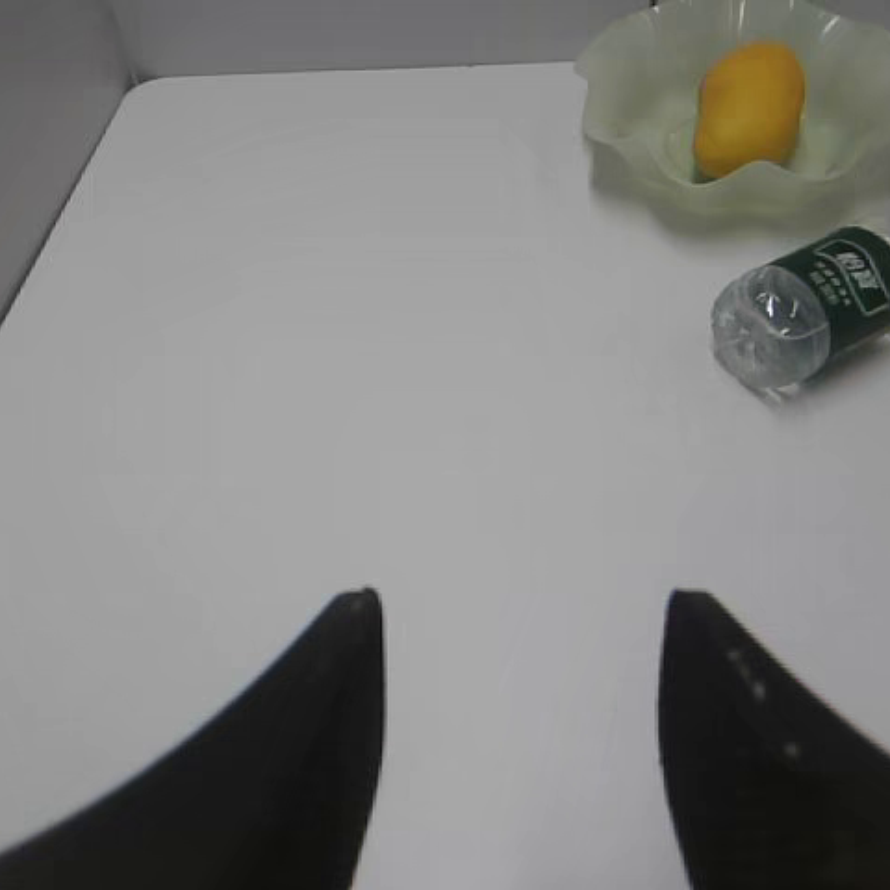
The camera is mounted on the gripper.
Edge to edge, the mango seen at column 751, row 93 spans 2 inches.
